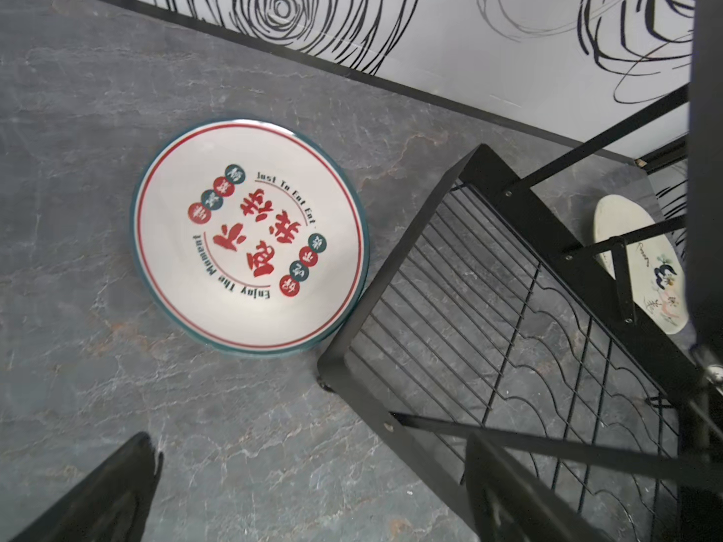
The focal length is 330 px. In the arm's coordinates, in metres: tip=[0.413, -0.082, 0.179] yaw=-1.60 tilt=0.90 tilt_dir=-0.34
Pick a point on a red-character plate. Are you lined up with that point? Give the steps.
Red-character plate: pixel (250, 230)
Going straight down, the gripper lands at: (224, 417)
Offset right in the image ≈ 0.010 m
Offset up in the image ≈ 0.140 m
Image right, in the arm's axes = (cos(yaw), sin(yaw)) = (cos(-1.60), sin(-1.60)) = (-0.029, -1.000)
Image up, in the arm's axes = (-sin(yaw), cos(yaw)) = (1.000, -0.029)
Move = offset right · image right + offset up · image up = 0.010 · (-0.029, -1.000) + 0.140 · (1.000, -0.029) = (0.140, -0.014) m
Goal = tip + move = (0.413, -0.082) + (0.140, -0.014) = (0.553, -0.096) m
Length of the move = √(0.140² + (-0.014)²) = 0.141 m
Lined up (within 0.02 m)? 0.141 ≥ 0.02, so no
